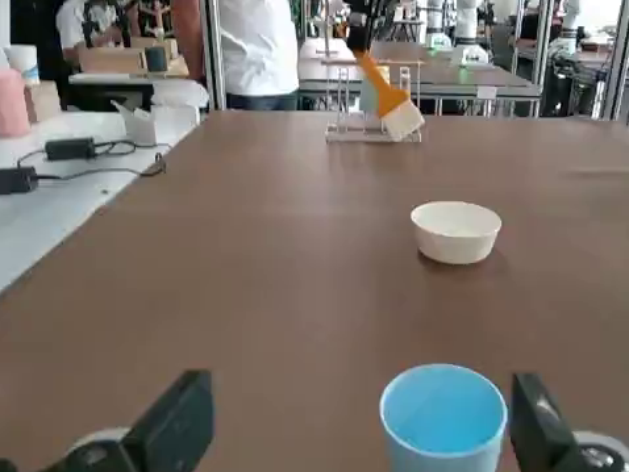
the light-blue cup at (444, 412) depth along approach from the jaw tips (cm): 17
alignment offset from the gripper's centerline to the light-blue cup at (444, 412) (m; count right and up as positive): (0.04, -0.10)
